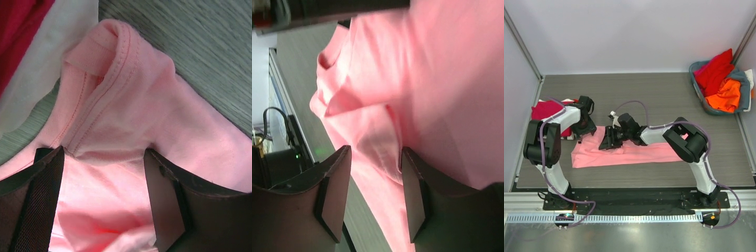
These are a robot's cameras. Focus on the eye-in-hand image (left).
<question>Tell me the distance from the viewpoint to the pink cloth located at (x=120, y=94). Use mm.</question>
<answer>114 millimeters, roughly.</answer>
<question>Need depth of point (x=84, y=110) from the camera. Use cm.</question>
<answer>Somewhere near 12.1 centimeters.</answer>
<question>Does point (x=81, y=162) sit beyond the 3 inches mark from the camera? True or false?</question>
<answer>True</answer>
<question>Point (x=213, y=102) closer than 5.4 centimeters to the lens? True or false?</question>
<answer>False</answer>
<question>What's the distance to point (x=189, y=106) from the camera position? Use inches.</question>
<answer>5.1 inches or so.</answer>
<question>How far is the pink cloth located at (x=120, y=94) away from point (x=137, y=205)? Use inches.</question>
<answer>It's about 4.3 inches.</answer>
